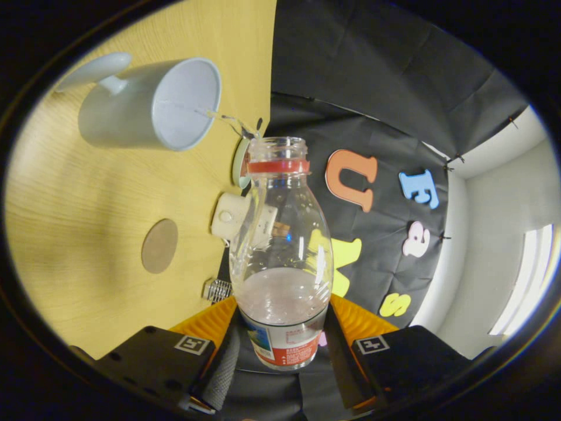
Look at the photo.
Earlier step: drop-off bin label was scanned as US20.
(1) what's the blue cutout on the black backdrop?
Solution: The letter F
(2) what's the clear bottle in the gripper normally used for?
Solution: It's used to hold and pour drinks.
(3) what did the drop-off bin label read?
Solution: US20
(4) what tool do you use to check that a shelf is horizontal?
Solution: A spirit level
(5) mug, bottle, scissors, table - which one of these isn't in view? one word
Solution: Scissors
(6) What distance is the surface at <364, 138> from the camera at in cm?
Solution: about 96.2cm
